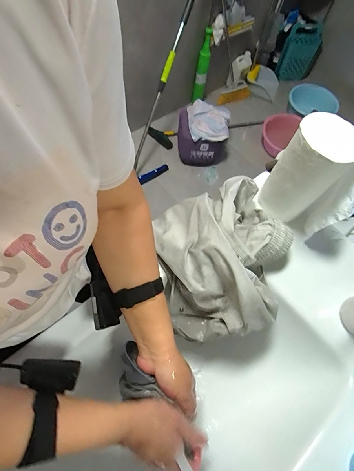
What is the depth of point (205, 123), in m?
1.522
